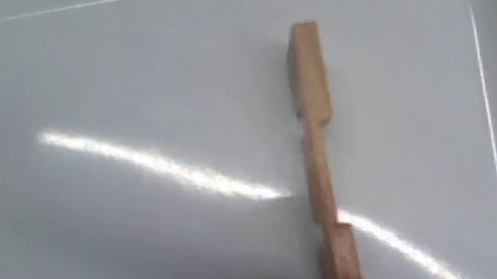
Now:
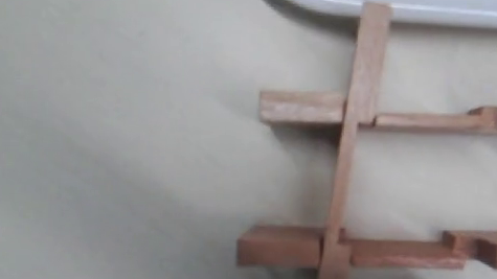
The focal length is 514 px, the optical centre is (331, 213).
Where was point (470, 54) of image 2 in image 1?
out of view
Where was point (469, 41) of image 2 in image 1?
out of view
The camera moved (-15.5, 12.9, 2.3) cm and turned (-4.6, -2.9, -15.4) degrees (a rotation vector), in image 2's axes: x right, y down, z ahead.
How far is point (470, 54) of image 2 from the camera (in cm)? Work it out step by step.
Match in image 1: out of view, so can't triangulate
Depth by eye: about 13.5 cm
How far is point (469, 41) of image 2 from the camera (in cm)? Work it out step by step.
Match in image 1: out of view, so can't triangulate
Depth by eye: about 13.5 cm
